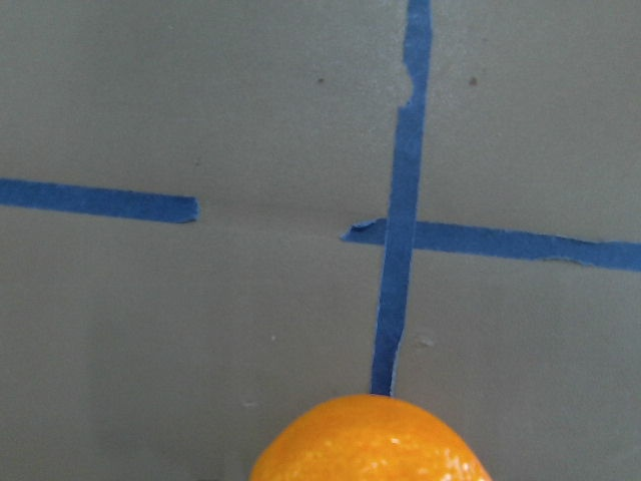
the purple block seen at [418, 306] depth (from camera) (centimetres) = purple block not found
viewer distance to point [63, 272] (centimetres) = 16.5
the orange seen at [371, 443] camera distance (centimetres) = 11.7
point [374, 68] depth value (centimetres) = 17.0
